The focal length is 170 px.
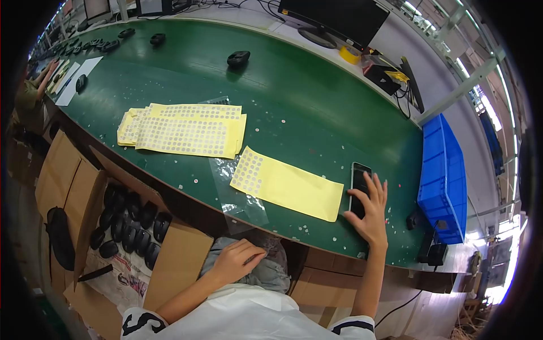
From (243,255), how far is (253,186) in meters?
0.15

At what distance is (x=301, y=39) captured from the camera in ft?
2.06

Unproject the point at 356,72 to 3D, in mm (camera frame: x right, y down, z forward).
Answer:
(414, -470, 632)

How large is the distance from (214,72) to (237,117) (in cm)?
20.6

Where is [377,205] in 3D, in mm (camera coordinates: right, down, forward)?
(268, 80, 360)

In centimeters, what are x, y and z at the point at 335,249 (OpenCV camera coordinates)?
(15.8, 18.0, 35.7)

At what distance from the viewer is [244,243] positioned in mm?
376

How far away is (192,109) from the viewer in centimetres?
38.3

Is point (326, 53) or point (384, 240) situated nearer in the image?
point (384, 240)

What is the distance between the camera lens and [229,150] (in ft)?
1.22

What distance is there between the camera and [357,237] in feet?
1.24

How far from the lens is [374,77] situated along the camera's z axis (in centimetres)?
60.5

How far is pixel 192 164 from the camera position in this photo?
34.9cm

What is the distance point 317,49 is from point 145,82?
2.345 feet

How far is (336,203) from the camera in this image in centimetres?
38.0

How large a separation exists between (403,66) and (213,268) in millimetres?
1120

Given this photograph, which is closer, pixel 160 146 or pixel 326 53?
pixel 160 146

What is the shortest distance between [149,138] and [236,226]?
28.1cm

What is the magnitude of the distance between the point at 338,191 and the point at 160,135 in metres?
0.44

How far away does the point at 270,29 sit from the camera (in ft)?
1.96
